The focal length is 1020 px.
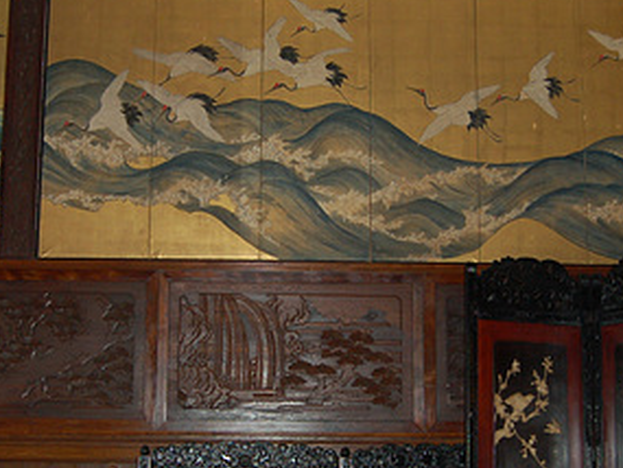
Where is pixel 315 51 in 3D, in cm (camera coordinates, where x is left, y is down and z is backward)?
(-3, -131, -744)

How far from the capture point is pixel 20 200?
7132mm

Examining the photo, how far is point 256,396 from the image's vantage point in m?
6.85

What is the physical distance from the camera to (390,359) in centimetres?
696

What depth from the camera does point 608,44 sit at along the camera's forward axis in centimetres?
757

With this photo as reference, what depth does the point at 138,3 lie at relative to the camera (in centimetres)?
749

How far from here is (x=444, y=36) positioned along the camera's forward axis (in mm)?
7518

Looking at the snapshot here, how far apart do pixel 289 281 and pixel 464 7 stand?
2401 millimetres

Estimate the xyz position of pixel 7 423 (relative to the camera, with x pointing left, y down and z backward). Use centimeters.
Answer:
(204, 127, -676)

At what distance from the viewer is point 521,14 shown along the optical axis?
7579mm

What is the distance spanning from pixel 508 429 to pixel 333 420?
58.6 inches

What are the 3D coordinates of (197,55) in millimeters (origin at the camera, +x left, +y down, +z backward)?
(818, -1275, -7405)

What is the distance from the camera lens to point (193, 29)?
7.46 meters

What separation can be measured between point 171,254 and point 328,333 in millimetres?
1229

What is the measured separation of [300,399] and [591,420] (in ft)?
6.45

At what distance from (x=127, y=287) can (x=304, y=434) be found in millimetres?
1582

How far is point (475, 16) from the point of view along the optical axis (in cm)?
756

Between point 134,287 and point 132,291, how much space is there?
0.11 ft
